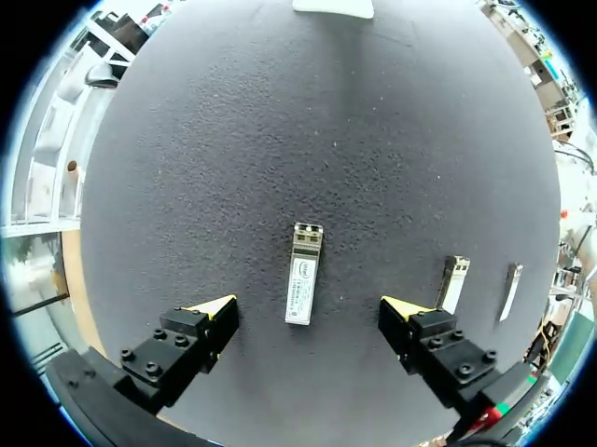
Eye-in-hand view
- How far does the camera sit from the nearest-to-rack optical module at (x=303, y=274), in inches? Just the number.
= 3.9
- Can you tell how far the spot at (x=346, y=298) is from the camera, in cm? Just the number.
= 10.4
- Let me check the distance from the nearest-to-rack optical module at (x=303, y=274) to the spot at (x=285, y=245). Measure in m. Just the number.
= 0.018
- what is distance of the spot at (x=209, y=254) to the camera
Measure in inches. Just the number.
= 4.1
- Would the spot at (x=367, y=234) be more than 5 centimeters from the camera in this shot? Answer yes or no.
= yes
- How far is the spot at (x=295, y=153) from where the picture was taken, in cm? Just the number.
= 10.2
